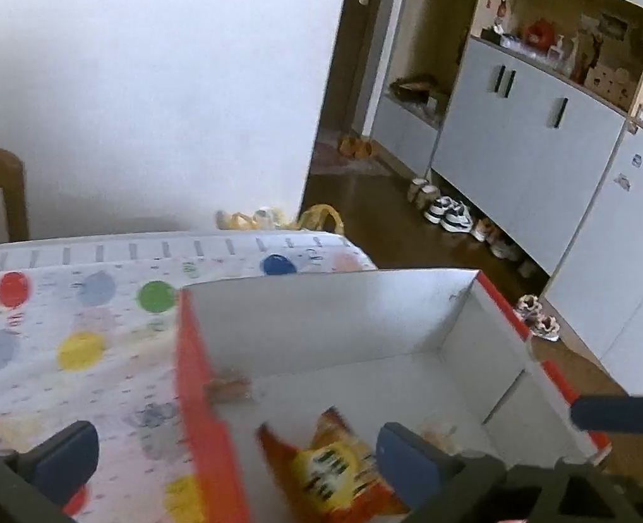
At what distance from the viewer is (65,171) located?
1011 mm

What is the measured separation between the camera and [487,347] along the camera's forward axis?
40.8 cm

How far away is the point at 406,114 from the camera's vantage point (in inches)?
105.41

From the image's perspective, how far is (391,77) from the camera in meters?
2.80

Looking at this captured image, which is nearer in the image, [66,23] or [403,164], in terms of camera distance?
[66,23]

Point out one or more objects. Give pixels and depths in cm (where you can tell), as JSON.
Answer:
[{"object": "small clear-wrapped snack", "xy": [229, 388]}, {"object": "open cardboard box", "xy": [344, 303], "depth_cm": 38.2}, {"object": "orange-and-yellow snack bag", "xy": [331, 477], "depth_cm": 26.2}]

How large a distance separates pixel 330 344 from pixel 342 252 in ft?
0.65

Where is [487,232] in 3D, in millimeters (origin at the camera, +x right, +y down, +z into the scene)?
(845, -161, 2291)

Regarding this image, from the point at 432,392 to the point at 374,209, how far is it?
200.2 cm

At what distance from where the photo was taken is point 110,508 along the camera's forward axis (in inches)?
10.27

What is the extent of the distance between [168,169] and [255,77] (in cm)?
32.1

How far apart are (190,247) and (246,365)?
195 mm

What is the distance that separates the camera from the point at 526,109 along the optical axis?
74.86 inches

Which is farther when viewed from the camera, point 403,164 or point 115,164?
point 403,164

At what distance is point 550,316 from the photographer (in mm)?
1791

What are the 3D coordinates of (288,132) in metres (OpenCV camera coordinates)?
(-0.079, -0.346, 1.231)

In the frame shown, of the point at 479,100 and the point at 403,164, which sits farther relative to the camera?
the point at 403,164

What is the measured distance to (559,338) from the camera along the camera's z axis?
1.82m
